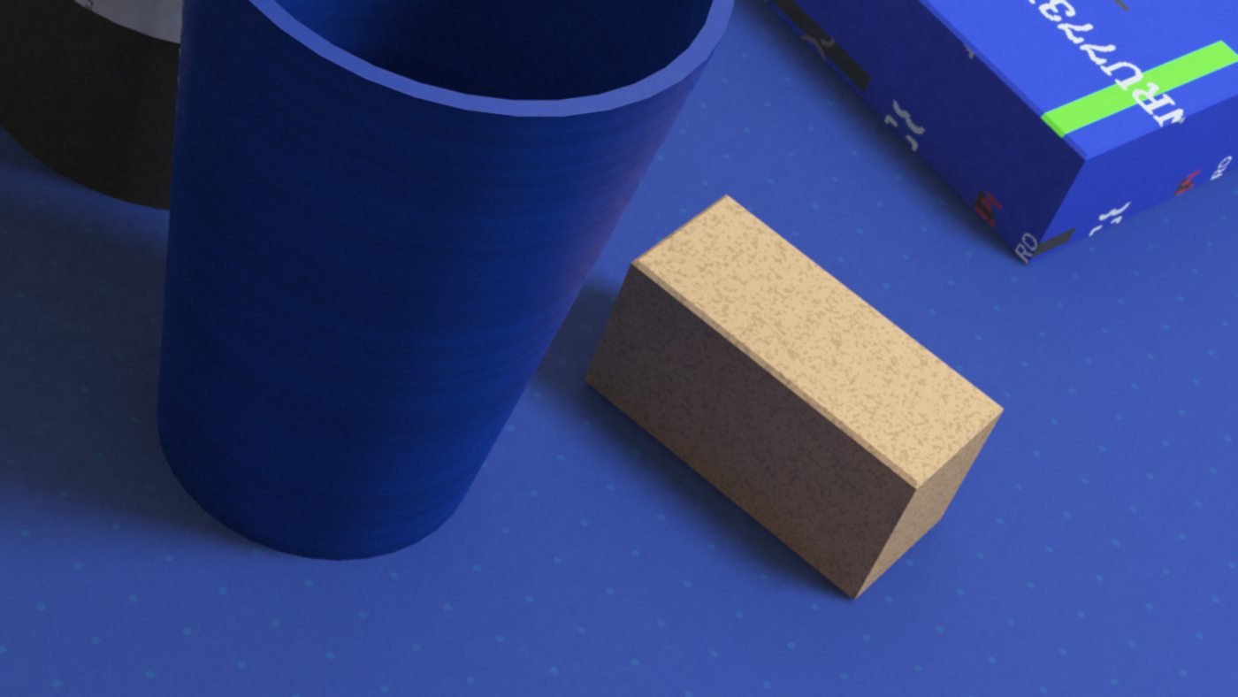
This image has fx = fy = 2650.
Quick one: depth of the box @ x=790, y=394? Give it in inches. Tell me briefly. Approximately 17.6in.
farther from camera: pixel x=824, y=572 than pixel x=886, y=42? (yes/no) no
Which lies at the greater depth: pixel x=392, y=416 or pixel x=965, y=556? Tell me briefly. Pixel x=965, y=556, it's more distant.
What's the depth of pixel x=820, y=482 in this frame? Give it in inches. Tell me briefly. The camera is 17.8in from pixel x=820, y=482.
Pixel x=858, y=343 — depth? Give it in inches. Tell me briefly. Estimated at 18.0in.
